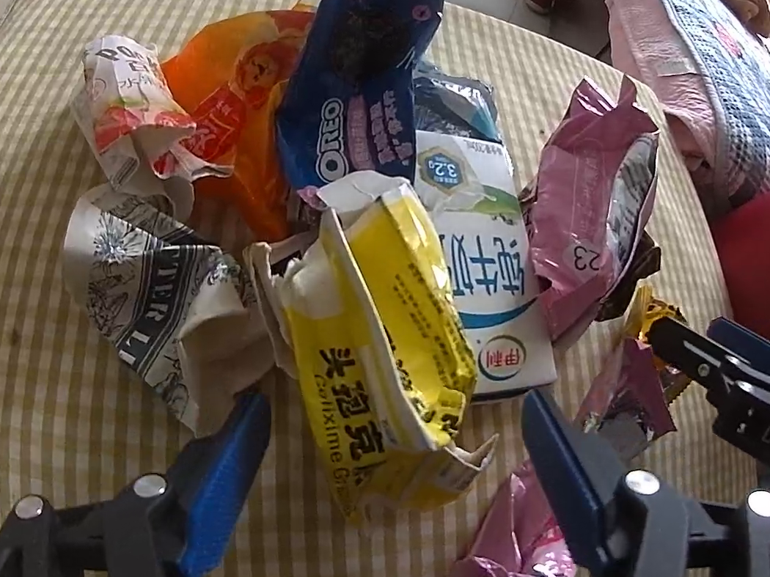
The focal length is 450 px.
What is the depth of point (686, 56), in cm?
41.2
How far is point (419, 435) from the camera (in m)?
0.089
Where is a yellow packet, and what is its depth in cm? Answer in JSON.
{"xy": [373, 326], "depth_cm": 10.0}
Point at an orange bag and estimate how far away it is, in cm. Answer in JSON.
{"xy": [235, 65], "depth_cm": 16.2}
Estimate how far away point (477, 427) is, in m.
0.182
